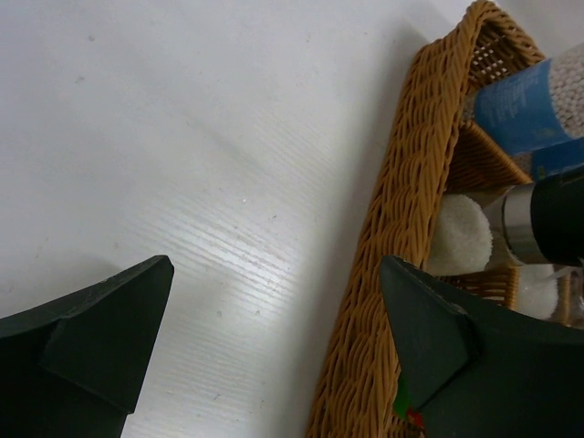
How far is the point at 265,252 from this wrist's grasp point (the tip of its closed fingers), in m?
0.075

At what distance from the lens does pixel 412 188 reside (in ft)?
0.761

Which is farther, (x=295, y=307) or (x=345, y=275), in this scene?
(x=345, y=275)

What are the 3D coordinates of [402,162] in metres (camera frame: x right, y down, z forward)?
(0.085, -0.044, 0.258)

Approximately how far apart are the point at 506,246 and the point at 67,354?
227mm

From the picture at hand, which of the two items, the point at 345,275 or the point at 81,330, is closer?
the point at 81,330

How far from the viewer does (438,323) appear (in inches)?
3.66

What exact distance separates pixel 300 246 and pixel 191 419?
11.9cm

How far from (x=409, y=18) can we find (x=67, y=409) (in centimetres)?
37.2

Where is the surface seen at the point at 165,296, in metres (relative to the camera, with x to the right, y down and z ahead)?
(-0.048, 0.029, 0.144)

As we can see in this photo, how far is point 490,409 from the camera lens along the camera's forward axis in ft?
0.231

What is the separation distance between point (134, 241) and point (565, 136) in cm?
28.0

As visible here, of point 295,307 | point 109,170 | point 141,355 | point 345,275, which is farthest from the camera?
point 345,275

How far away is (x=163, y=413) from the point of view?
0.184m

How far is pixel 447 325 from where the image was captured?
0.286ft

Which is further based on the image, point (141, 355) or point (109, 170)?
point (109, 170)

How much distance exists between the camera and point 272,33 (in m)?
0.245

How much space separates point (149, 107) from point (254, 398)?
0.178 metres

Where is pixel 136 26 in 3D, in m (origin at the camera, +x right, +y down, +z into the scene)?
(-0.084, -0.112, 0.199)

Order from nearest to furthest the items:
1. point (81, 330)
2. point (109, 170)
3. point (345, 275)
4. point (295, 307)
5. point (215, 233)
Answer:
1. point (81, 330)
2. point (109, 170)
3. point (215, 233)
4. point (295, 307)
5. point (345, 275)

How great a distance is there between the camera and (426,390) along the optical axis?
10.1 cm

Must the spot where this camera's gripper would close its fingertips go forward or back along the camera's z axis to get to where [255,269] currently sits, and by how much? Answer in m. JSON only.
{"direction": "forward", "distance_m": 0.070}

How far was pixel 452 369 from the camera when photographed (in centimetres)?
8.5

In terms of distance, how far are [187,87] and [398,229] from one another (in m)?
0.158

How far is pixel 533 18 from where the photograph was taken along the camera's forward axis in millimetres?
445

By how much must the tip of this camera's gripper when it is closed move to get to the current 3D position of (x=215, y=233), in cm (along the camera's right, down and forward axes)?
(-3.6, -1.1, 6.0)

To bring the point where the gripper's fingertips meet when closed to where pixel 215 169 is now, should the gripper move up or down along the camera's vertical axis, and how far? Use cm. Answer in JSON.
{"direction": "up", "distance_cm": 4.9}
